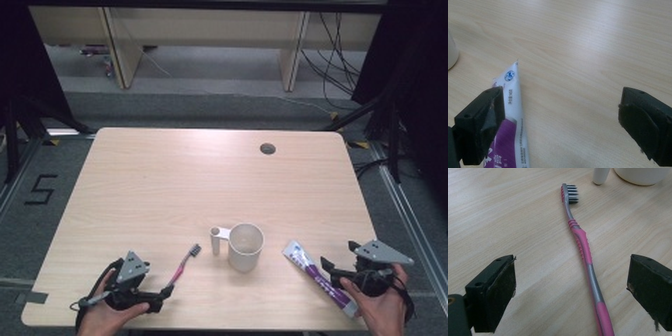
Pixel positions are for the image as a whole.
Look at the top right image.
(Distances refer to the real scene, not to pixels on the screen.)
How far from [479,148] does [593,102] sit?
143 millimetres

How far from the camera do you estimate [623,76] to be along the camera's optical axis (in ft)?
0.718

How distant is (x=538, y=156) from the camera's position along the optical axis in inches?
5.62

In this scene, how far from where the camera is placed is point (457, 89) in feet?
0.583

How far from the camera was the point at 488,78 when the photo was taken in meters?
0.193

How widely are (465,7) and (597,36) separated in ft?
0.872

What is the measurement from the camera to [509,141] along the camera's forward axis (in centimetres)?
12.6

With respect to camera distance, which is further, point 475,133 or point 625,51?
point 625,51

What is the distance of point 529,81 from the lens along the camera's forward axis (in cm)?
19.6

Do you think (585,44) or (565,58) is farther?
(585,44)

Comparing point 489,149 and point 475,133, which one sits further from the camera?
point 489,149

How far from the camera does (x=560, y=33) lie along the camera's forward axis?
0.269 metres

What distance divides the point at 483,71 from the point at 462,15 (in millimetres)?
162

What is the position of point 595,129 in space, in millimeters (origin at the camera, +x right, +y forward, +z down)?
(36, 166, 48)

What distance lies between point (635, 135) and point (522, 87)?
13.7cm

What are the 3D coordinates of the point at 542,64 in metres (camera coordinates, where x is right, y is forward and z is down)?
(-0.025, 0.217, -0.027)

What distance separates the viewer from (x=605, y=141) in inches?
6.28

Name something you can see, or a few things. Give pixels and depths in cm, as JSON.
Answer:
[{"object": "tube", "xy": [513, 106], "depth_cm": 14.3}]
